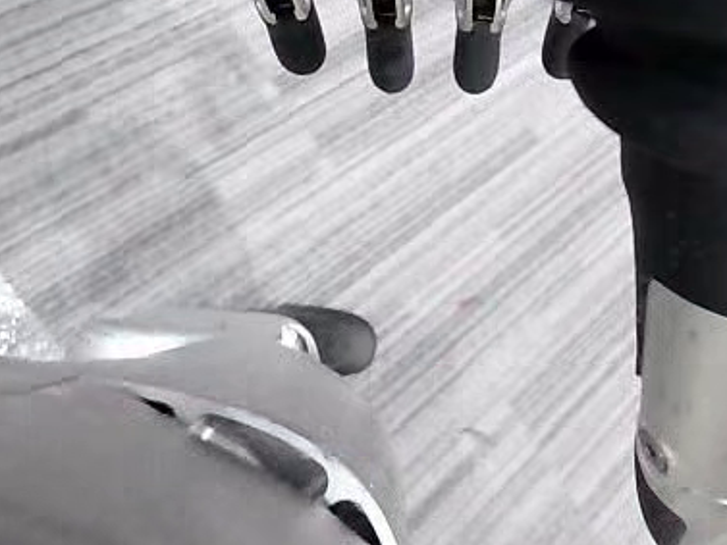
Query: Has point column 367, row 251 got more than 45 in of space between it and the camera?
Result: no
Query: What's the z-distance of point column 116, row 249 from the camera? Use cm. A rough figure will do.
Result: 53 cm
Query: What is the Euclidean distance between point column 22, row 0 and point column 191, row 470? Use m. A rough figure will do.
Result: 0.50 m
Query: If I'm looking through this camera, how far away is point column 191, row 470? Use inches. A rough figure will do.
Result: 8 in
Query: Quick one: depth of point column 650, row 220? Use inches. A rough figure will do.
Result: 3 in
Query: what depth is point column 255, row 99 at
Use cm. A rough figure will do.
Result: 57 cm
